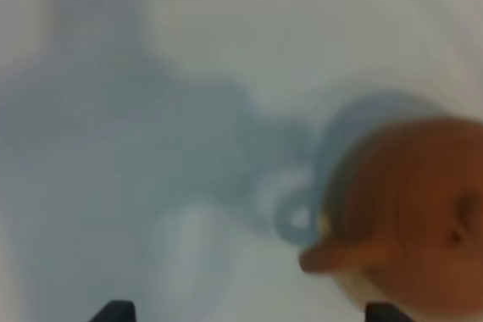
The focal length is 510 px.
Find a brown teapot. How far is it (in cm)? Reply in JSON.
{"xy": [424, 232], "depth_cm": 20.9}
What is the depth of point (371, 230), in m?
0.220
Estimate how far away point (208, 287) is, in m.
0.271
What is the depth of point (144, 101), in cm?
27.8
